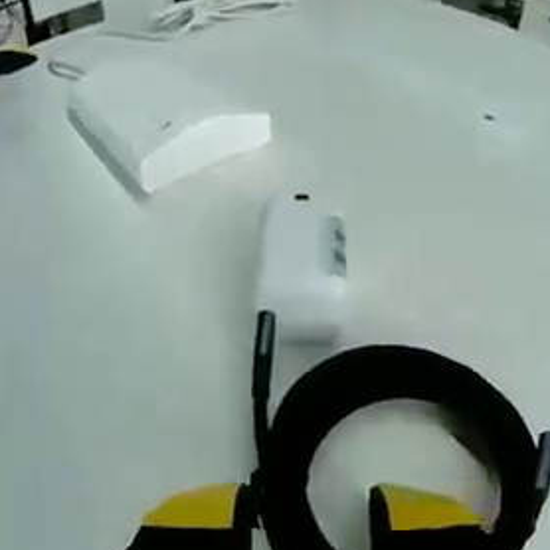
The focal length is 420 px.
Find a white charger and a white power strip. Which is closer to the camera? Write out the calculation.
White charger: pixel (305, 266), depth ≈ 14.5 cm
White power strip: pixel (169, 123), depth ≈ 22.8 cm
Comparison: 14.5 < 22.8
Answer: white charger
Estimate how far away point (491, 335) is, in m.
0.177
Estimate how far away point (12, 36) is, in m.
1.266
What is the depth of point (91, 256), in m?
0.207
